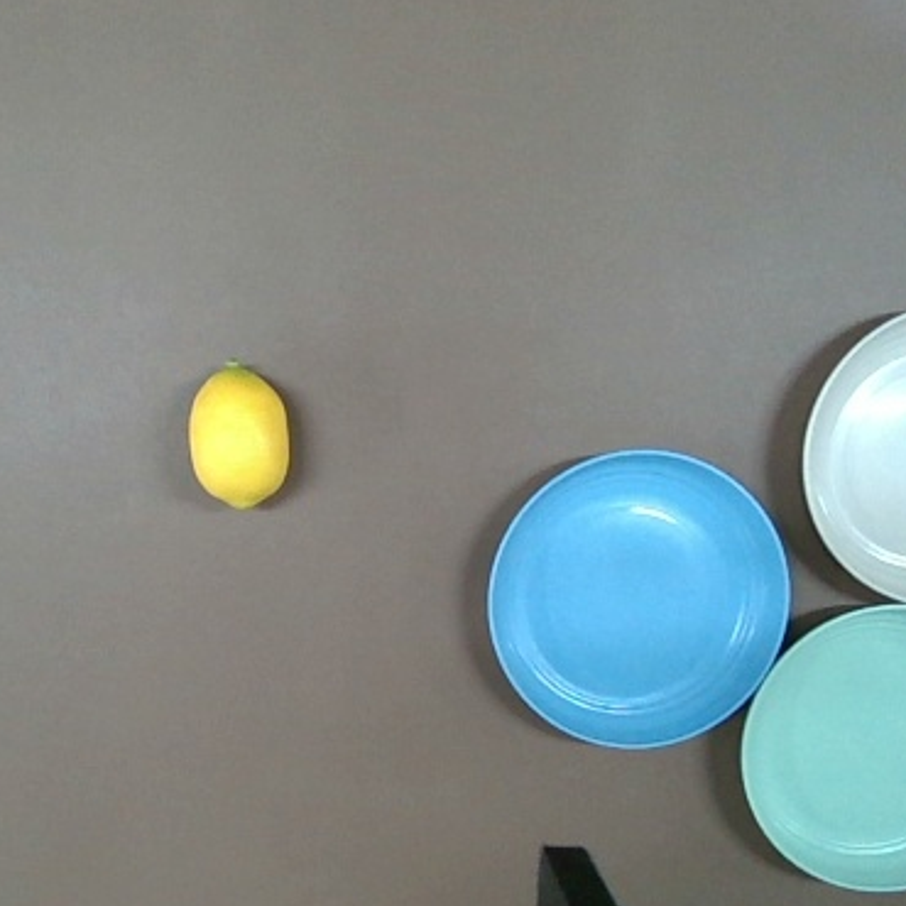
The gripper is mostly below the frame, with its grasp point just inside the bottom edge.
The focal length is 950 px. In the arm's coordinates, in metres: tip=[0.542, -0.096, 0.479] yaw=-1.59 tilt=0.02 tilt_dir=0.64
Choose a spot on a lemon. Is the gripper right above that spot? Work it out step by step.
Lemon: at (241, 439)
Spot straight below the gripper: (318, 577)
Error right in the image: about -0.044 m
Error up in the image: about 0.092 m
Image right, in the arm's axes = (cos(yaw), sin(yaw)) = (cos(-1.59), sin(-1.59)) = (-0.019, -1.000)
Image up, in the arm's axes = (-sin(yaw), cos(yaw)) = (1.000, -0.019)
Move = error right * image right + error up * image up = -0.044 * (-0.019, -1.000) + 0.092 * (1.000, -0.019) = (0.093, 0.042) m
Target = tip + move = (0.542, -0.096) + (0.093, 0.042) = (0.635, -0.054) m
Length of the move = sqrt(0.093^2 + 0.042^2) = 0.102 m
Lined up (within 0.02 m)? 0.102 >= 0.02, so no
